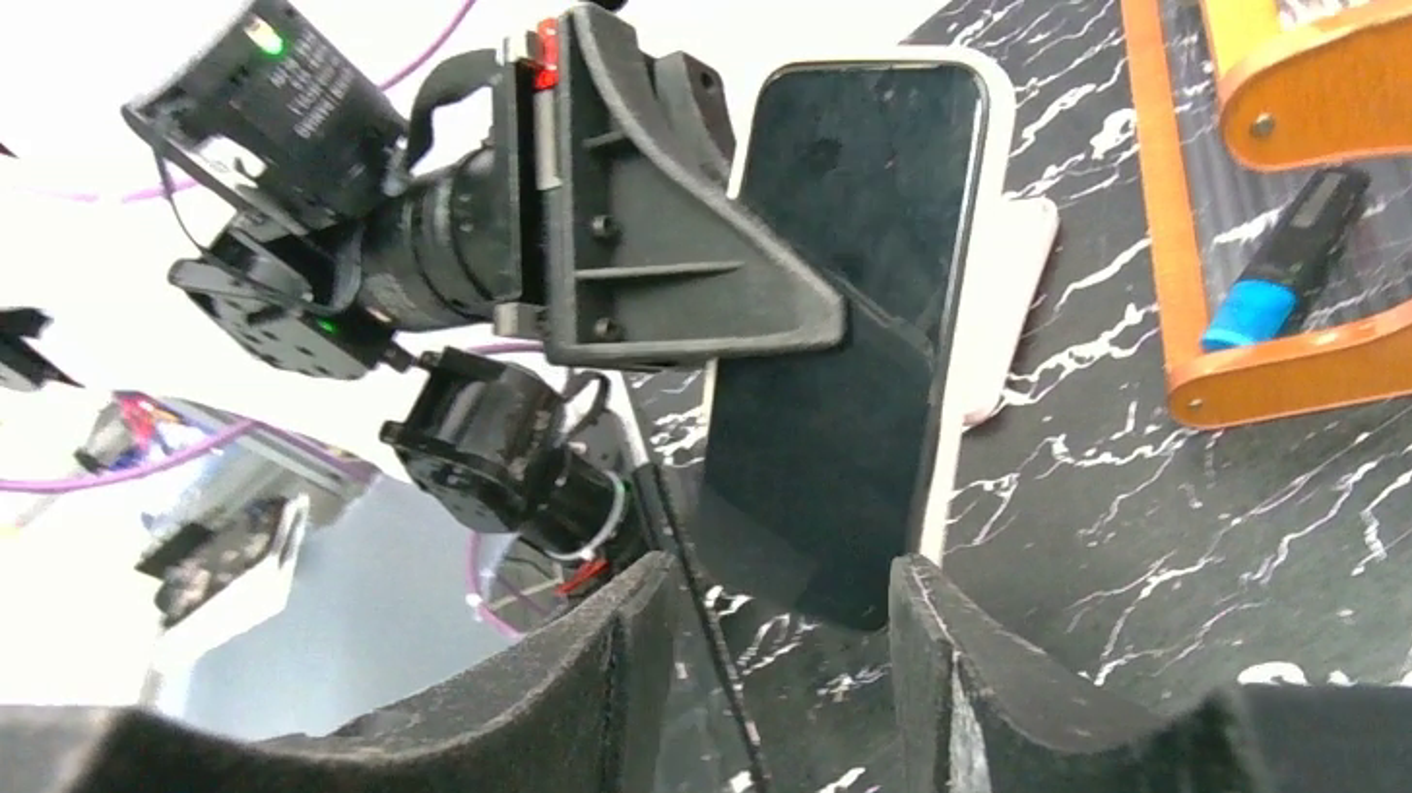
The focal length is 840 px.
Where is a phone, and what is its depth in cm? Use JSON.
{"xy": [831, 425], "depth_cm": 22.1}
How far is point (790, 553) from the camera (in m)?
0.23
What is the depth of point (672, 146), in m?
0.23
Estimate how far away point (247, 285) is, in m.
0.32
